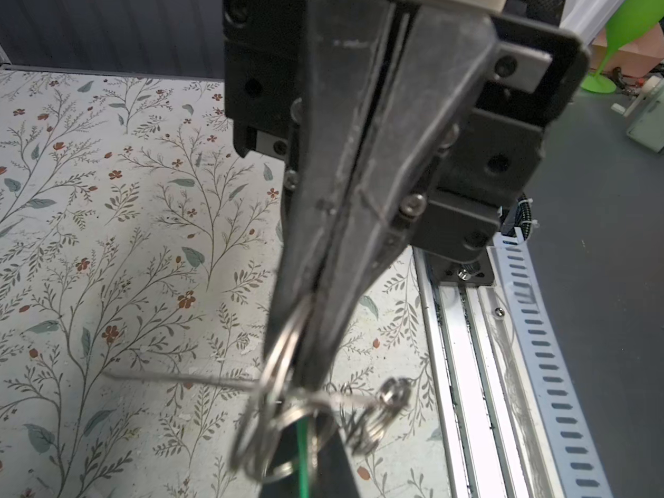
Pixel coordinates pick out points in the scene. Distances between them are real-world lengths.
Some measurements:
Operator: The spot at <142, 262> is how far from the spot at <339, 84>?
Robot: 38.1 centimeters.
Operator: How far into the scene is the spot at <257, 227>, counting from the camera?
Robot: 42.3 centimeters.
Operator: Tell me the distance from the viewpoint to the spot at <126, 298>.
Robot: 36.0 centimeters.
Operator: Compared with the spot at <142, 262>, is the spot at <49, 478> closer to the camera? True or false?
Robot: True.
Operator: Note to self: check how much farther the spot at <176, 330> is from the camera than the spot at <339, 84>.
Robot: 27.8 centimeters.
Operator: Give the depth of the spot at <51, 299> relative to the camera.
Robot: 35.0 centimeters.
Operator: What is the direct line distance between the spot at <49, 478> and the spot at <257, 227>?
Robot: 27.9 centimeters.
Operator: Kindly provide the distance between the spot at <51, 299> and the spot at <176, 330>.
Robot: 13.7 centimeters.
